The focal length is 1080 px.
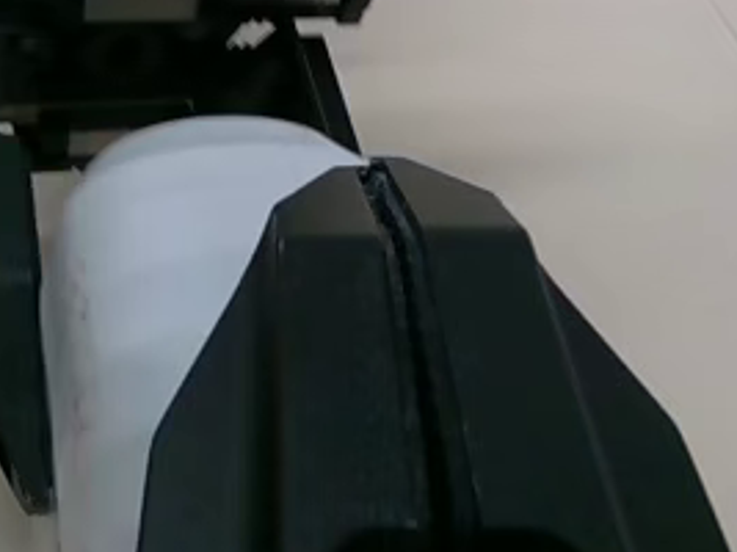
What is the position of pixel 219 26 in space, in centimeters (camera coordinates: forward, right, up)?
(17.8, -2.5, 4.2)

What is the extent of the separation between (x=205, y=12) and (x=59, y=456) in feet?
0.277

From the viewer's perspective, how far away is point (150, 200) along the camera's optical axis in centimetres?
12.1

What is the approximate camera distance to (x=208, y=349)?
0.235 feet

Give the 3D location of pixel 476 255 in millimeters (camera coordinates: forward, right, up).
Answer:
(74, 7, 2)

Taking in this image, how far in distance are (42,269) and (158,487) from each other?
0.076 metres

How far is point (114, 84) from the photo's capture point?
182 millimetres

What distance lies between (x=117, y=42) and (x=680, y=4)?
22.5 centimetres

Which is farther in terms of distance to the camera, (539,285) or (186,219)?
(186,219)

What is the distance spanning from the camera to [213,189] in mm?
122

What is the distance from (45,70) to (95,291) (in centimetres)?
7.0

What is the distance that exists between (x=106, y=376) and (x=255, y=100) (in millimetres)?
87

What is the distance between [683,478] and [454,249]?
0.019m

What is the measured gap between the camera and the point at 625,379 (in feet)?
0.234

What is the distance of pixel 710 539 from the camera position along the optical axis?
2.59 inches

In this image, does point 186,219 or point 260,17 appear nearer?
point 186,219

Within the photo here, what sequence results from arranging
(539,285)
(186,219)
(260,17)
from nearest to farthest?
(539,285)
(186,219)
(260,17)

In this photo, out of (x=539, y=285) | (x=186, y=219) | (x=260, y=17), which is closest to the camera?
(x=539, y=285)

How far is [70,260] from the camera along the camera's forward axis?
121mm

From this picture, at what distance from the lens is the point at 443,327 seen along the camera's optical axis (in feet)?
0.223

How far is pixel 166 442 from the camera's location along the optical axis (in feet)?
0.219

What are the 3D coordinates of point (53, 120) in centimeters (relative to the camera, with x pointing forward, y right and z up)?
(17.8, -5.3, 2.6)
